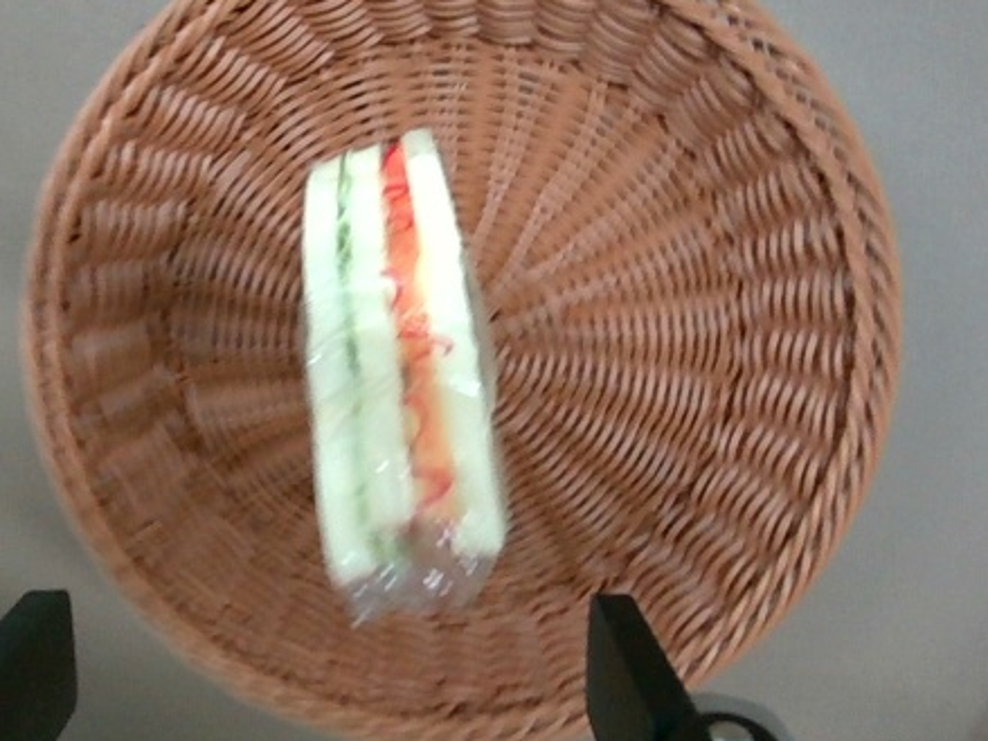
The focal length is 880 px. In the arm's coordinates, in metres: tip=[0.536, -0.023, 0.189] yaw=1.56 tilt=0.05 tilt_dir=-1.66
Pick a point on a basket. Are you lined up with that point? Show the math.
Basket: at (687, 338)
Where the gripper would land: (367, 484)
Error right in the picture ~ 0.112 m
Error up in the picture ~ 0.019 m
Picture right, in the arm's axes = (cos(yaw), sin(yaw)) = (cos(1.56), sin(1.56)) = (0.011, 1.000)
Picture up, in the arm's axes = (-sin(yaw), cos(yaw)) = (-1.000, 0.011)
Move = error right * picture right + error up * picture up = 0.112 * (0.011, 1.000) + 0.019 * (-1.000, 0.011) = (-0.018, 0.112) m
Goal = tip + move = (0.536, -0.023) + (-0.018, 0.112) = (0.518, 0.089) m
Length of the move = sqrt((-0.018)**2 + 0.112**2) = 0.113 m
Lined up (within 0.02 m)? 0.113 >= 0.02, so no
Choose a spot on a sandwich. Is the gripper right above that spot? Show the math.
Sandwich: at (399, 370)
Where the gripper would land: (367, 484)
Error right in the picture ~ 0.008 m
Error up in the picture ~ 0.025 m
Picture right, in the arm's axes = (cos(yaw), sin(yaw)) = (cos(1.56), sin(1.56)) = (0.011, 1.000)
Picture up, in the arm's axes = (-sin(yaw), cos(yaw)) = (-1.000, 0.011)
Move = error right * picture right + error up * picture up = 0.008 * (0.011, 1.000) + 0.025 * (-1.000, 0.011) = (-0.025, 0.008) m
Goal = tip + move = (0.536, -0.023) + (-0.025, 0.008) = (0.511, -0.015) m
Length of the move = sqrt((-0.025)**2 + 0.008**2) = 0.026 m
Lined up (within 0.02 m)? 0.026 >= 0.02, so no
